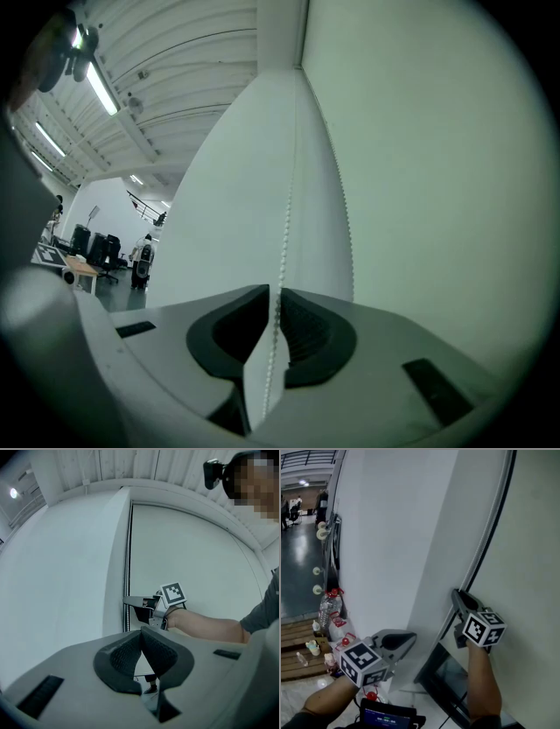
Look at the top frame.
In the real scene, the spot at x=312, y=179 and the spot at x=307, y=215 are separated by 0.06m, point to point.
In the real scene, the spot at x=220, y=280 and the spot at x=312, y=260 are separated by 0.11m, point to point.
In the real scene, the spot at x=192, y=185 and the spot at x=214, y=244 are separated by 0.11m, point to point.
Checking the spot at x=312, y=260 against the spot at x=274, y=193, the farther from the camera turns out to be the spot at x=274, y=193.
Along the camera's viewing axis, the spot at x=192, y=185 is 0.18m out.
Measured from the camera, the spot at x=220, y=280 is 0.13m away.
